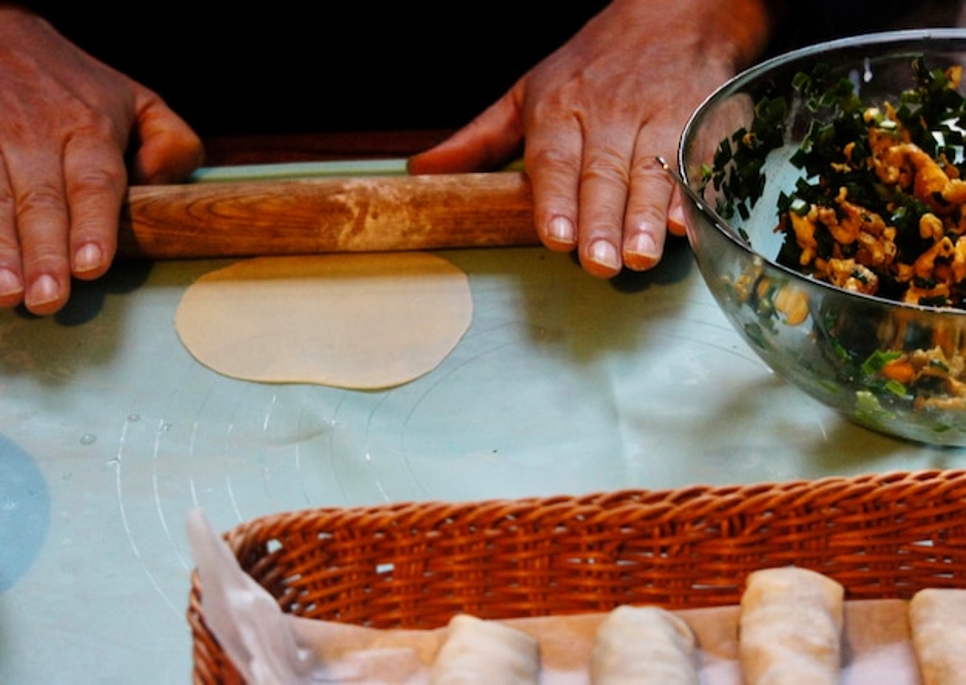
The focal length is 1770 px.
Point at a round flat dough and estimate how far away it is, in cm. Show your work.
Pixel: (326, 317)
Endpoints: (175, 326), (471, 310)
Size in pixels = sqrt((471 - 175)^2 + (326 - 310)^2) = 296 px
Real size ≈ 11.6 cm
Depth = focal length * real size / size in pixels = 1770 * 11.6 / 296 = 69.4 cm
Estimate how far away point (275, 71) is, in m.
0.88
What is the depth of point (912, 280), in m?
0.59
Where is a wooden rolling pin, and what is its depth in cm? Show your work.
Pixel: (326, 215)
Endpoints: (122, 224), (530, 209)
Size in pixels = sqrt((530 - 122)^2 + (224 - 209)^2) = 408 px
Real size ≈ 16.4 cm
Depth = focal length * real size / size in pixels = 1770 * 16.4 / 408 = 71.1 cm
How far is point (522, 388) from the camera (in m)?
0.66
